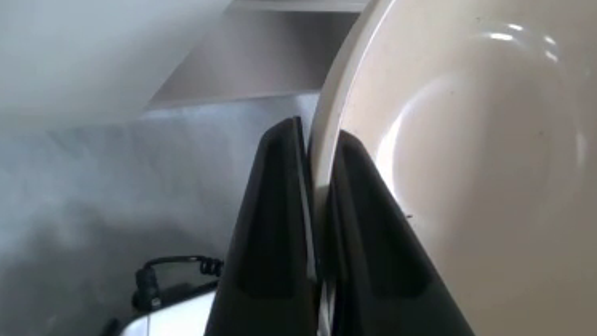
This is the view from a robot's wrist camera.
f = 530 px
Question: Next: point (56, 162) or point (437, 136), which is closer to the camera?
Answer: point (437, 136)

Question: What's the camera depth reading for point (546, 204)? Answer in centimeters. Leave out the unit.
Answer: 17.9

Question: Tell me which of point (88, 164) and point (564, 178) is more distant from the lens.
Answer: point (88, 164)

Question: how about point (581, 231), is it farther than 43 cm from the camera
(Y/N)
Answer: N

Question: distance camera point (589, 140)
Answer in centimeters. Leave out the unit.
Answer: 17.7

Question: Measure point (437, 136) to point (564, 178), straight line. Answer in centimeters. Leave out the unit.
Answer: 4.7

